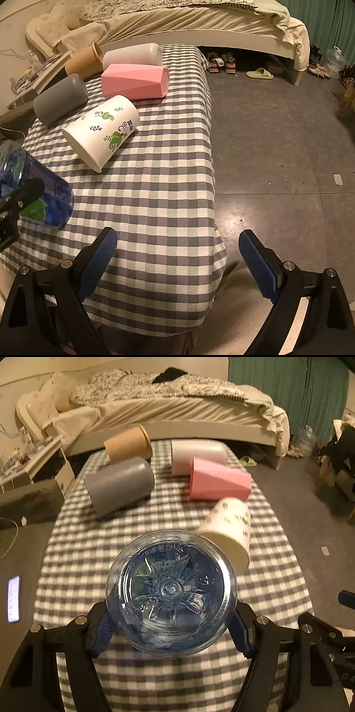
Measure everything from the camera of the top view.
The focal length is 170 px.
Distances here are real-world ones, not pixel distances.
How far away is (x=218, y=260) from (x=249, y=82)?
4.262ft

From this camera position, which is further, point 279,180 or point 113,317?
point 279,180

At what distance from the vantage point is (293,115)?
0.873 metres

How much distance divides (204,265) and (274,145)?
852mm

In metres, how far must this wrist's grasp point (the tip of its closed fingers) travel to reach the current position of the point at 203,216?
0.040

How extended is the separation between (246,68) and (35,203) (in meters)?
1.584

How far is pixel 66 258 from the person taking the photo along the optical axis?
0.503 ft

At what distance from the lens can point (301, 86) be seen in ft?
3.384

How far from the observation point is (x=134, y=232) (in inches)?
6.33

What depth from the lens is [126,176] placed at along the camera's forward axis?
19.1 centimetres

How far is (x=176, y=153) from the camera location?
0.197 meters

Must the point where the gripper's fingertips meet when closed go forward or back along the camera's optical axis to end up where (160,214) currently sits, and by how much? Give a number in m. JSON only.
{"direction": "forward", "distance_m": 0.039}

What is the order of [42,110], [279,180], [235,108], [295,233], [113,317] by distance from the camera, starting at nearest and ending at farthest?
[113,317] → [42,110] → [295,233] → [279,180] → [235,108]

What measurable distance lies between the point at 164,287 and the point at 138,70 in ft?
0.894

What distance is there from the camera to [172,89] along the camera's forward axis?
25.5 cm

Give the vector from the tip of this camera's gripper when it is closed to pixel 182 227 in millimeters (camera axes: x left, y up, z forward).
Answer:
(-3, -7, 31)

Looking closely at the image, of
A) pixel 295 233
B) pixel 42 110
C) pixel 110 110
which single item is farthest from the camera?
pixel 295 233

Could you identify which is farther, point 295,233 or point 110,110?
point 295,233

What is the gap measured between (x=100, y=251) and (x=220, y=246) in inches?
5.87

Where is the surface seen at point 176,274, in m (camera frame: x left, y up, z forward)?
(0.001, -0.090, 0.139)

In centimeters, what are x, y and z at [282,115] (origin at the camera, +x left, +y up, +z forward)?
(-67.2, 40.0, 87.5)

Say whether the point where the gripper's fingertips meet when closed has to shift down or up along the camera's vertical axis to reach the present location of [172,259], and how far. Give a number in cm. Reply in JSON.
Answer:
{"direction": "down", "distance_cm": 3.6}

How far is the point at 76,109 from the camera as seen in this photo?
274mm

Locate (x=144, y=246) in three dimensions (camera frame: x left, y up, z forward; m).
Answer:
(0.032, -0.068, 0.153)

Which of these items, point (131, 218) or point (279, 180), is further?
point (279, 180)

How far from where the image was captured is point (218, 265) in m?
0.159

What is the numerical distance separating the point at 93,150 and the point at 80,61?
30.1 cm
